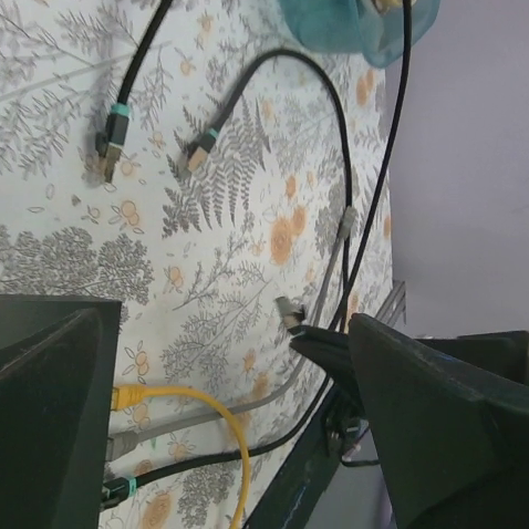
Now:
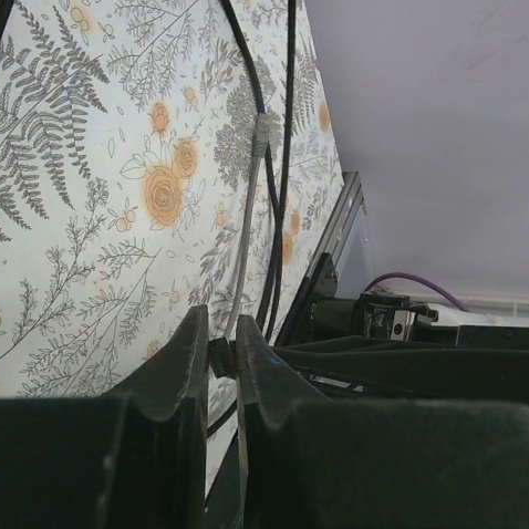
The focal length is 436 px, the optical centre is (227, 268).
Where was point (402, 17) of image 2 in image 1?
[463, 163]
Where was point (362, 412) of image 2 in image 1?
on the gripper
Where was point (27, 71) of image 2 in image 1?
[234, 131]
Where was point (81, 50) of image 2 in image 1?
[262, 128]
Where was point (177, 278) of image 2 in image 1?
[275, 307]
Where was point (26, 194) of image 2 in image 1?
[215, 205]
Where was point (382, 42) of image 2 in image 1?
[444, 179]
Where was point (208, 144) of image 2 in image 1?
[313, 216]
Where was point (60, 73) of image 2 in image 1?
[249, 138]
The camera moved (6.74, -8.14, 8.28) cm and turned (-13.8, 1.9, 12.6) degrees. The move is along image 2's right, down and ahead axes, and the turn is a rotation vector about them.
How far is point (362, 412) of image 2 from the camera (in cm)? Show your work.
Same point in image 1: it moves with the camera, so can't triangulate
Depth ≈ 3.3 cm
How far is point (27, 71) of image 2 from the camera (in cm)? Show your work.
Same point in image 1: (234, 131)
Lens distortion: small
With the camera's turn undone = (234, 131) rotated by (13.8, -1.9, -12.6) degrees = (174, 8)
Disparity in x = 174 - 27 = 147 px
Pixels from centre = 174 - 227 = -53 px
Depth = (focal length × move right - pixels from centre × move ahead) / disparity = (436 × 6.74 - (-53) × 8.28) / 147 = (2938.64 - (-438.84)) / 147 = 3377.48 / 147 = 23.0 cm
